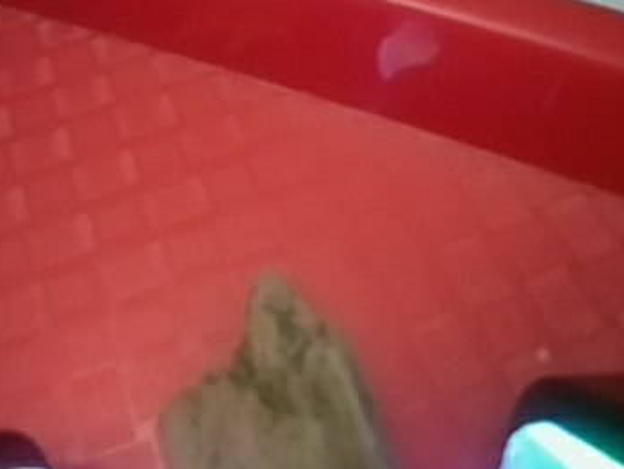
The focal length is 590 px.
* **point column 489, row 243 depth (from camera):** 82 millimeters
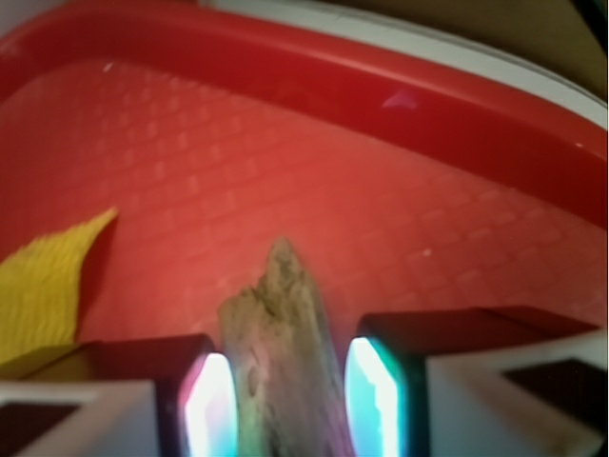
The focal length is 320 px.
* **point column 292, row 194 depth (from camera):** 85 millimeters
